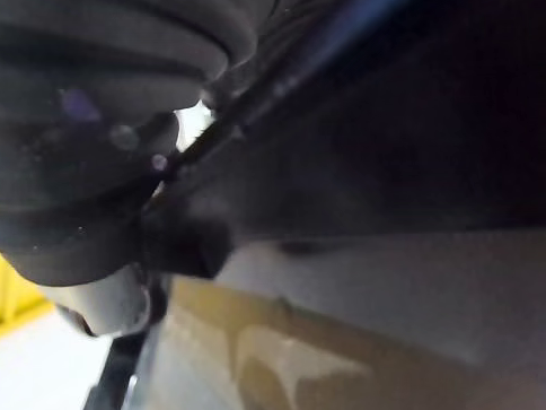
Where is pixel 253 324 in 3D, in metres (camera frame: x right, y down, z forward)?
(-0.004, 0.024, 0.067)

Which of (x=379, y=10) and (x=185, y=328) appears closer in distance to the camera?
(x=379, y=10)

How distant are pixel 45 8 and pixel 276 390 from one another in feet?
0.206

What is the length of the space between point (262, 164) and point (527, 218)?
0.124ft

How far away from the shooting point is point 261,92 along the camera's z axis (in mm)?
57

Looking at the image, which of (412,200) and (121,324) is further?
(121,324)

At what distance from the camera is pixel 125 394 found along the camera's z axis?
115mm

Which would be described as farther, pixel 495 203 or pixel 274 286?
pixel 274 286

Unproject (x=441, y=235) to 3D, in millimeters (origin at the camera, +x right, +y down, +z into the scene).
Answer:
(21, 4, 45)

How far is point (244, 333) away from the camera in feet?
0.225

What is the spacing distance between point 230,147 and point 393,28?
0.102 feet

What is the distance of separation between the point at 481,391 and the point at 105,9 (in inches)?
2.26

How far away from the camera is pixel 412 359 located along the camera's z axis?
0.144 feet

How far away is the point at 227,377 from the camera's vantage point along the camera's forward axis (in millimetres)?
71

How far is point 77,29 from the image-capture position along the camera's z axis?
0.035 metres

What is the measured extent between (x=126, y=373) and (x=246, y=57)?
113 millimetres

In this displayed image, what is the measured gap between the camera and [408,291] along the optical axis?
4.6 cm

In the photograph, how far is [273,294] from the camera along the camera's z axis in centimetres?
6.4

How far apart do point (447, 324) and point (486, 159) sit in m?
0.020

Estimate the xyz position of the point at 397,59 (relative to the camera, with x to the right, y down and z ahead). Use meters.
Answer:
(0.014, -0.016, 0.041)

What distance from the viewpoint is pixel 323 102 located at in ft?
0.173
